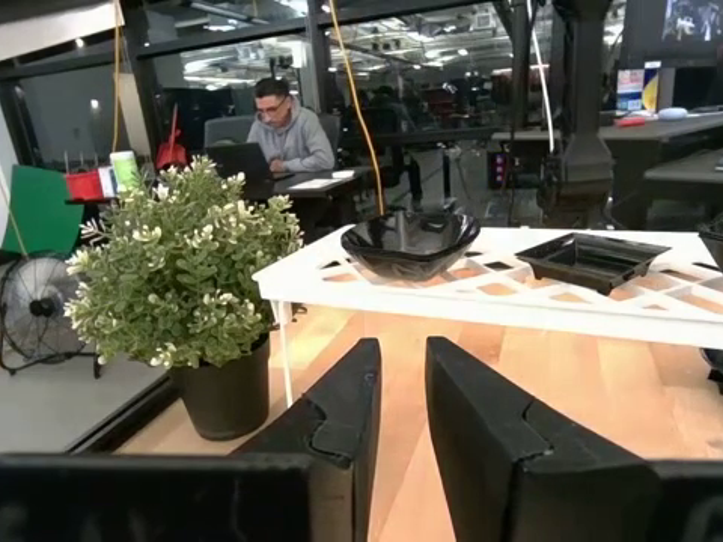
In three-dimensional space, how far apart are point column 690, row 131 and point column 115, row 86 in feet? Answer in JSON. -> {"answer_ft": 13.5}
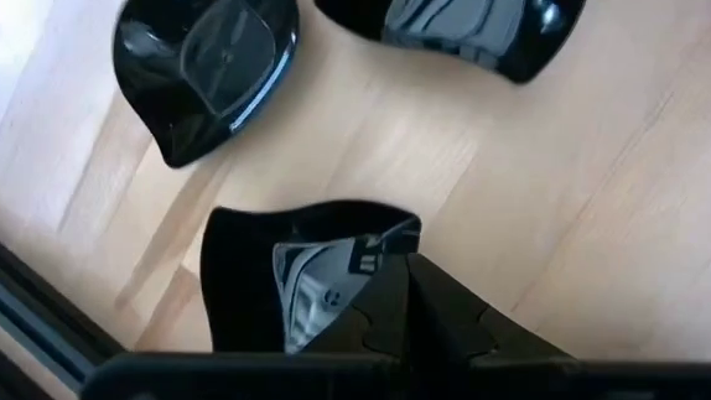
In three-dimensional space, how far apart are point column 621, row 270 and point column 258, row 110 in feet? Answer in JSON. -> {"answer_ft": 0.5}
